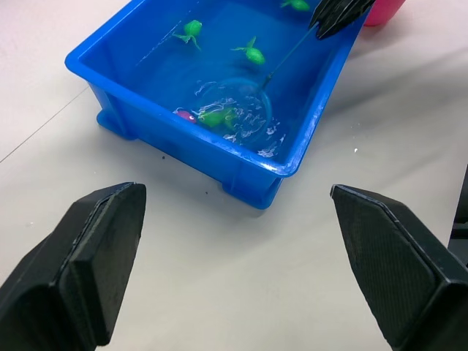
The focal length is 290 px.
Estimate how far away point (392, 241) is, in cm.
6.6
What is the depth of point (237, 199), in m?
0.255
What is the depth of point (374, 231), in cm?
7.3
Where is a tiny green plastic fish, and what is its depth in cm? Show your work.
Pixel: (192, 28)
Endpoints: (186, 42), (196, 20)
Apparent span = sqrt((196 - 186)^2 + (42 - 20)^2) = 24 px
Real span: about 2.5 cm
Depth = focal length * real span / apparent span = 290 * 2.5 / 24 = 30.2 cm
